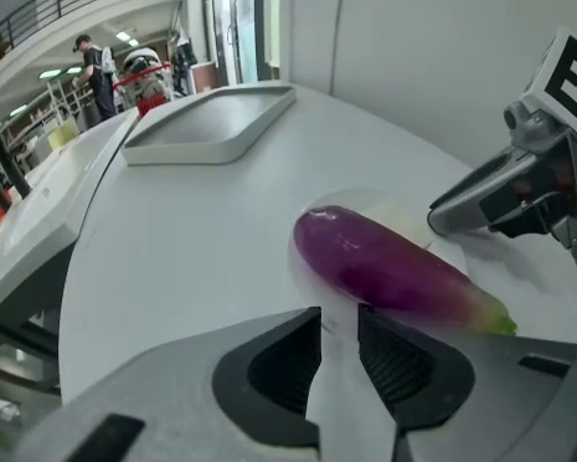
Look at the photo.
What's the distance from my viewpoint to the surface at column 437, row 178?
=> 20.7 cm
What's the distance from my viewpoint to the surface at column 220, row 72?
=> 268.5 cm
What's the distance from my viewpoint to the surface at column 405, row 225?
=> 16.3 cm
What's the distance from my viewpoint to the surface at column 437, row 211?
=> 14.7 cm
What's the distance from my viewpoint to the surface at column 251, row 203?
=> 21.3 cm
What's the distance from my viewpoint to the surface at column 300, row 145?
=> 29.0 cm
